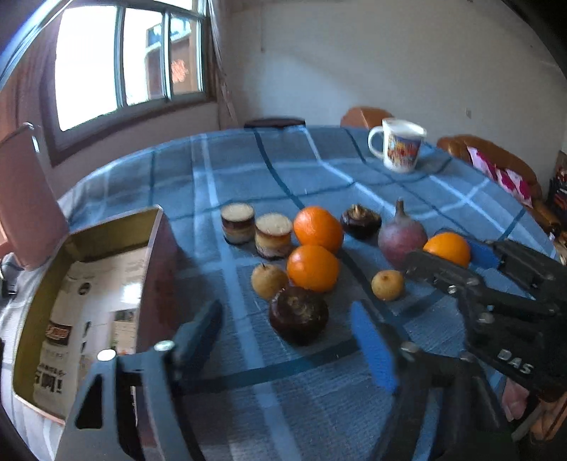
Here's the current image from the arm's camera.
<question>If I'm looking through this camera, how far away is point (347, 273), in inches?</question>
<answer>~7.3 in</answer>
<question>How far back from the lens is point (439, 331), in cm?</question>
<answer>~13.2 cm</answer>
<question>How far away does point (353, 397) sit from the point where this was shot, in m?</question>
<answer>~0.104 m</answer>
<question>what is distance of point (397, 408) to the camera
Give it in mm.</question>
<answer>~42 mm</answer>
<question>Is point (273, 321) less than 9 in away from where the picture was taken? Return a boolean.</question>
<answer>true</answer>
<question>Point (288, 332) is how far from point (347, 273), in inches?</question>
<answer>~3.3 in</answer>
